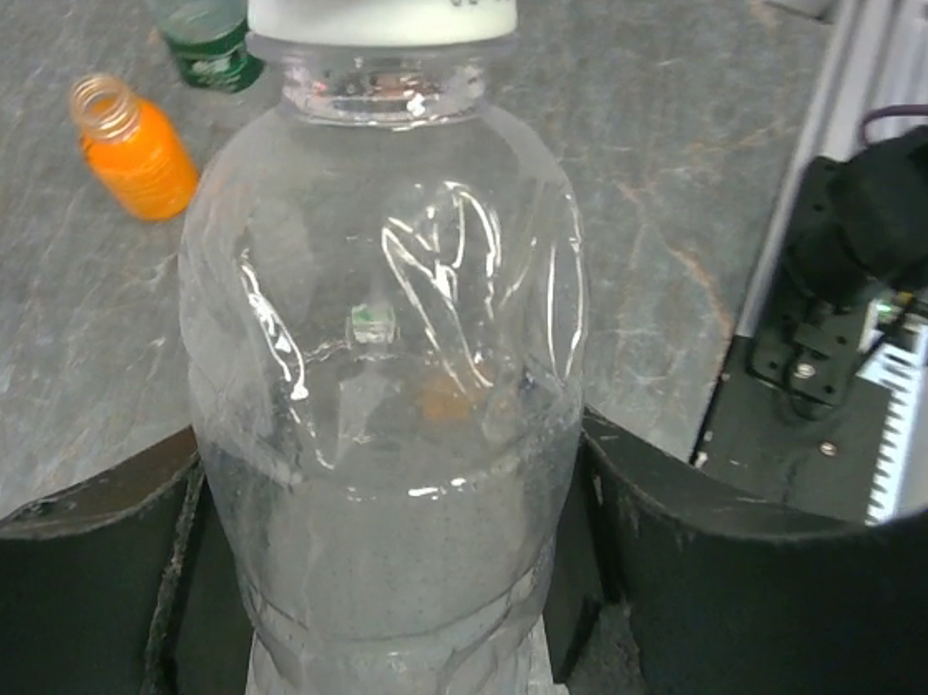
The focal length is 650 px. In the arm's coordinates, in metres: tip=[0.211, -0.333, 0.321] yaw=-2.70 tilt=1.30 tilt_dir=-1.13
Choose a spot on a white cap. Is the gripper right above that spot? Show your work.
White cap: at (460, 2)
Where the gripper would land: (402, 380)
Error right in the picture ≈ 0.007 m
Error up in the picture ≈ 0.010 m
Picture right, in the arm's axes = (cos(yaw), sin(yaw)) = (cos(-2.70), sin(-2.70)) = (-0.904, -0.427)
Picture up, in the arm's axes = (-sin(yaw), cos(yaw)) = (0.427, -0.904)
Move = error right × picture right + error up × picture up = 0.007 × (-0.904, -0.427) + 0.010 × (0.427, -0.904) = (-0.002, -0.012) m
New position = tip + move = (0.211, -0.333) + (-0.002, -0.012) = (0.209, -0.345) m
Distance to move = √((-0.002)² + (-0.012)²) = 0.012 m
Lined up (within 0.02 m)? 0.012 < 0.02, so yes
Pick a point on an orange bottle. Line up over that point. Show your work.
Orange bottle: at (131, 148)
Where the gripper would land: (402, 380)
Error right in the picture ≈ -0.183 m
Error up in the picture ≈ 0.223 m
Picture right, in the arm's axes = (cos(yaw), sin(yaw)) = (cos(-2.70), sin(-2.70)) = (-0.904, -0.427)
Picture up, in the arm's axes = (-sin(yaw), cos(yaw)) = (0.427, -0.904)
Move = error right × picture right + error up × picture up = -0.183 × (-0.904, -0.427) + 0.223 × (0.427, -0.904) = (0.261, -0.123) m
New position = tip + move = (0.211, -0.333) + (0.261, -0.123) = (0.472, -0.456) m
Distance to move = √(0.261² + (-0.123)²) = 0.289 m
Lined up already (within 0.02 m)? 0.289 ≥ 0.02, so no
